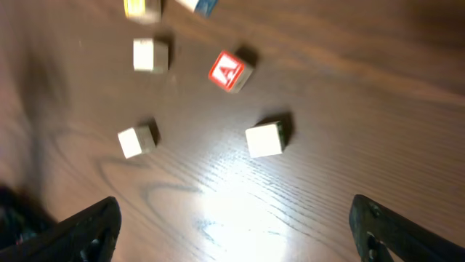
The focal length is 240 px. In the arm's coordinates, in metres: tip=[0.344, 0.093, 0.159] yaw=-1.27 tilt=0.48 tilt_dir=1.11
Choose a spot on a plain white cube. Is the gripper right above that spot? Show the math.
Plain white cube: at (264, 135)
Where the gripper would land: (285, 149)
Error right in the picture ≈ -0.019 m
Error up in the picture ≈ 0.015 m
Picture right, in the arm's axes = (cos(yaw), sin(yaw)) = (cos(-1.27), sin(-1.27)) = (0.296, -0.955)
Picture up, in the arm's axes = (-sin(yaw), cos(yaw)) = (0.955, 0.296)
Move = error right × picture right + error up × picture up = -0.019 × (0.296, -0.955) + 0.015 × (0.955, 0.296) = (0.009, 0.023) m
Target = tip + move = (0.344, 0.093) + (0.009, 0.023) = (0.353, 0.116) m
Length of the move = √(0.009² + 0.023²) = 0.025 m
Lined up (within 0.02 m)? 0.025 ≥ 0.02, so no
